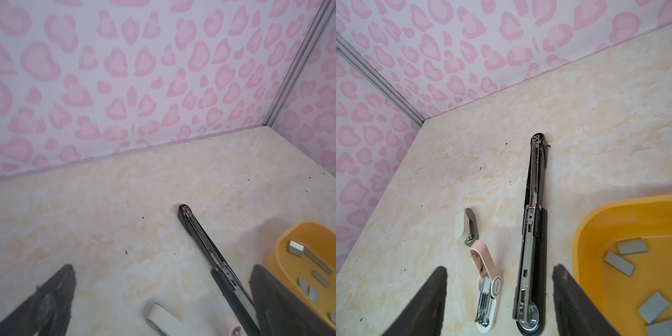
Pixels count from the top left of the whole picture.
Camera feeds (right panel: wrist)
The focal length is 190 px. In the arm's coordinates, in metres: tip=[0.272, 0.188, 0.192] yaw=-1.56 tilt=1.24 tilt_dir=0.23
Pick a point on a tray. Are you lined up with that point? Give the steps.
Tray: at (579, 242)
Spot straight below the gripper: (584, 310)
Offset right in the picture: about 0.025 m, after correcting for the viewing angle (in raw pixels, the point is left of the landing spot)
Offset up in the picture: about 0.048 m
Picture right, in the arm's axes = (cos(yaw), sin(yaw)) = (cos(-1.56), sin(-1.56)) = (0.011, -1.000)
Picture up, in the arm's axes = (-sin(yaw), cos(yaw)) = (1.000, 0.011)
Move = offset right * picture right + offset up * picture up = 0.025 * (0.011, -1.000) + 0.048 * (1.000, 0.011) = (0.048, -0.024) m
New position = tip + move = (0.272, 0.188) + (0.048, -0.024) = (0.320, 0.164) m
Length of the move = sqrt(0.048^2 + (-0.024)^2) = 0.054 m
Lined up (within 0.02 m)? 0.054 >= 0.02, so no
